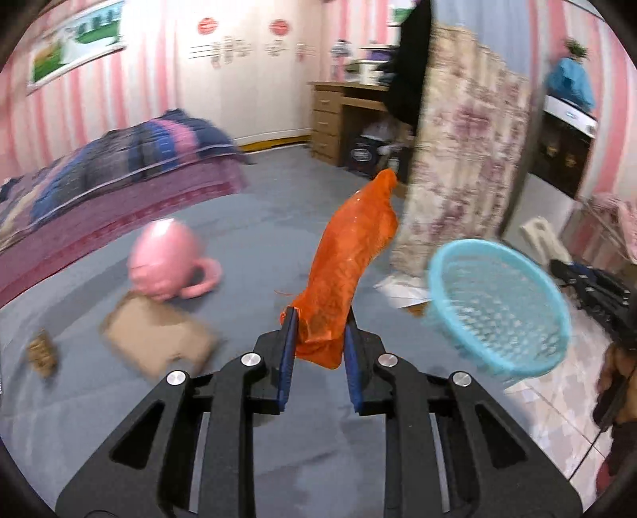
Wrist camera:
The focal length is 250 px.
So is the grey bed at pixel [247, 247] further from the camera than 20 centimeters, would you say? yes
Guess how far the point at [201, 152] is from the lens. 83.9 centimeters
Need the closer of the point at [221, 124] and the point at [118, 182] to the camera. the point at [118, 182]
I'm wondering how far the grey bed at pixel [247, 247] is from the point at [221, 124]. 223.3 centimeters
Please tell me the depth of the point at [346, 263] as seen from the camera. 10.4 centimeters
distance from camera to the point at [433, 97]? 54.9 centimeters
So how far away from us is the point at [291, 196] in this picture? 154.7 centimeters
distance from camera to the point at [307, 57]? 203.4 centimeters
